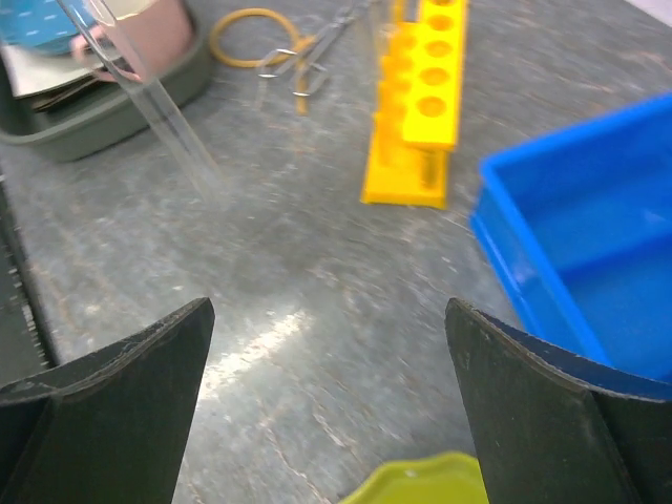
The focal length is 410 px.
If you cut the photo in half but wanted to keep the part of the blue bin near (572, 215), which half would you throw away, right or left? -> left
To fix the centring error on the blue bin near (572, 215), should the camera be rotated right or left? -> right
